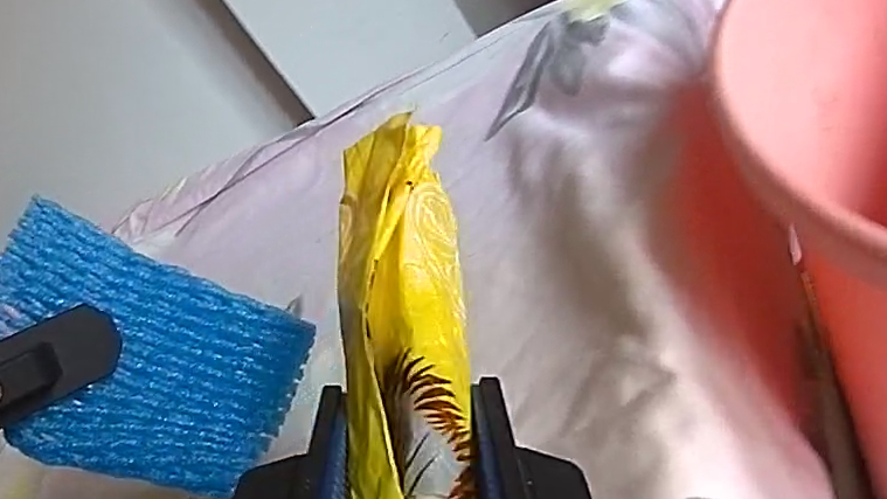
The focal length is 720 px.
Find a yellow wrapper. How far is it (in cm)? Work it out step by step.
Position in the image: (401, 284)
Endpoints: (345, 350), (465, 344)
Size in pixels = sqrt((465 - 345)**2 + (350 - 344)**2) = 120 px
Actual size ~ 1.9 cm
Distance = focal length * actual size / size in pixels = 720 * 1.9 / 120 = 11.4 cm
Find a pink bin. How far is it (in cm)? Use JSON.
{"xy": [861, 99], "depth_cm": 25.0}
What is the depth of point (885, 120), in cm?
25.5
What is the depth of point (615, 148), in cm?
24.4
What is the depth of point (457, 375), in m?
0.111
